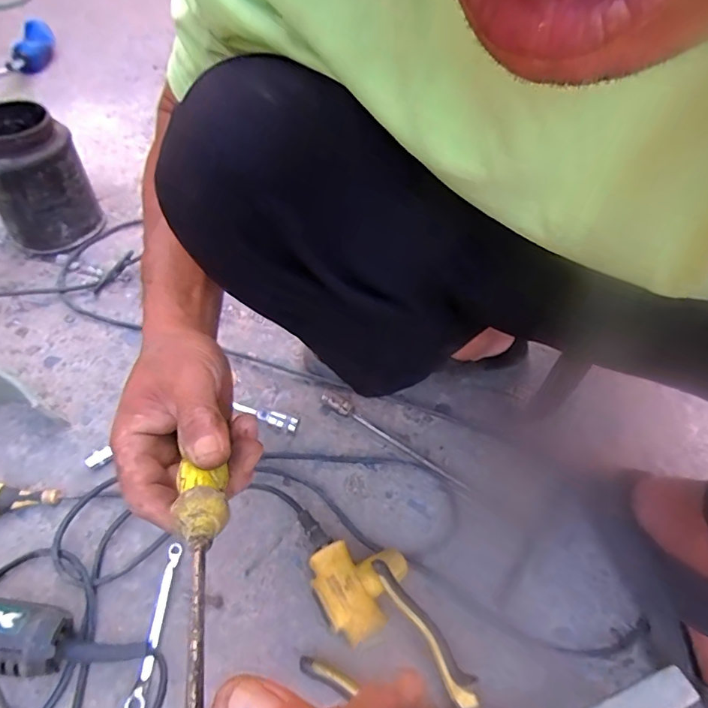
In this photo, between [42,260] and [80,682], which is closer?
[80,682]

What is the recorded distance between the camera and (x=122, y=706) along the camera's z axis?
1.199ft

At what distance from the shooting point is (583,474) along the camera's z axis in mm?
532

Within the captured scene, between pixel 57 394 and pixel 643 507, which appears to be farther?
pixel 57 394

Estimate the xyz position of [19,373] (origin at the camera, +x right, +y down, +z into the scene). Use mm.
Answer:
(-426, 27, 574)

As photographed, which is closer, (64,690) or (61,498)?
(64,690)

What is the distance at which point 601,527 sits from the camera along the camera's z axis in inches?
19.60

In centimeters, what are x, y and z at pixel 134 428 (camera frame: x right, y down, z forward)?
(-12.5, 4.3, 25.5)

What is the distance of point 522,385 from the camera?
61.2 cm

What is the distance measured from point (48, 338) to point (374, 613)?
545 millimetres

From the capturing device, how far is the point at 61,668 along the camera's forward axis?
0.37 m

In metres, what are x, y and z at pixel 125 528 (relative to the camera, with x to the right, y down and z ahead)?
(-0.237, 0.182, 0.460)

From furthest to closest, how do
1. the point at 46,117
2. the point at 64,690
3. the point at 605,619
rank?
1. the point at 46,117
2. the point at 605,619
3. the point at 64,690

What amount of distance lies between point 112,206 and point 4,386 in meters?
0.40

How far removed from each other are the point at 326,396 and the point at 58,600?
1.112ft

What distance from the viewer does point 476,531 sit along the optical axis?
0.48 meters

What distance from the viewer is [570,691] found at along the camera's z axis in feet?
1.34

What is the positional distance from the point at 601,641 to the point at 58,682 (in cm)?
49.2

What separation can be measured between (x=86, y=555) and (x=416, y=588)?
1.089ft

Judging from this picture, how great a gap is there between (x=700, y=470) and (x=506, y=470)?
0.24 m

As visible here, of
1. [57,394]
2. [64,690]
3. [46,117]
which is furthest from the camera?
[46,117]

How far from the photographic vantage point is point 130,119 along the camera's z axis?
3.398 feet

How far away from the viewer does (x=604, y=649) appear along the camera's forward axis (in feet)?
1.42
